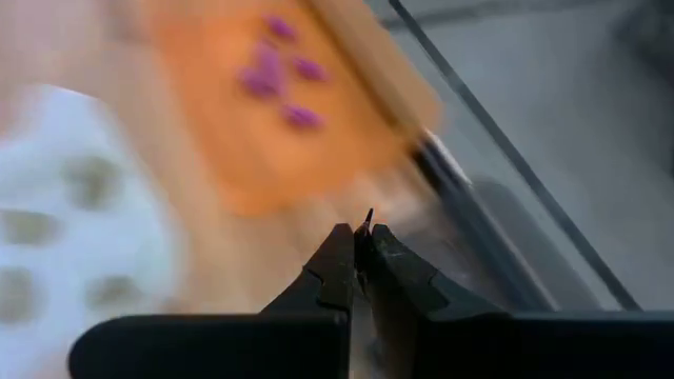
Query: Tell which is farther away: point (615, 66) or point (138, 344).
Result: Point (615, 66)
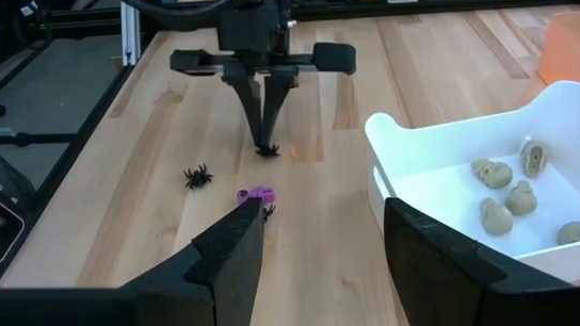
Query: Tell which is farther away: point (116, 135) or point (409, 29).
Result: Point (409, 29)
